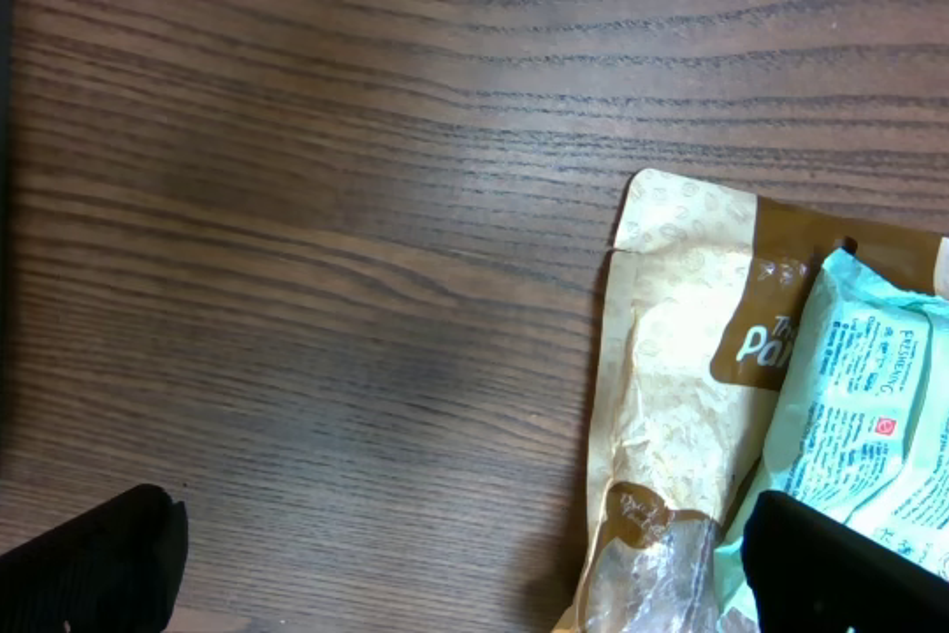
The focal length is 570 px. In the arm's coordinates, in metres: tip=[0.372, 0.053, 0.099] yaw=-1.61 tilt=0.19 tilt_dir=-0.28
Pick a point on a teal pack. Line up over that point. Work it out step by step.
Teal pack: at (905, 422)
Going straight down, the gripper lands at: (433, 332)
Offset right in the image ~ 0.145 m
Offset up in the image ~ -0.017 m
Image right, in the arm's axes = (cos(yaw), sin(yaw)) = (cos(-1.61), sin(-1.61)) = (-0.039, -0.999)
Image up, in the arm's axes = (-sin(yaw), cos(yaw)) = (0.999, -0.039)
Move = offset right * image right + offset up * image up = 0.145 * (-0.039, -0.999) + (-0.017) * (0.999, -0.039) = (-0.023, -0.144) m
Goal = tip + move = (0.372, 0.053) + (-0.023, -0.144) = (0.349, -0.091) m
Length of the move = sqrt((-0.023)**2 + (-0.144)**2) = 0.146 m
Already lined up (within 0.02 m)? 0.146 >= 0.02, so no
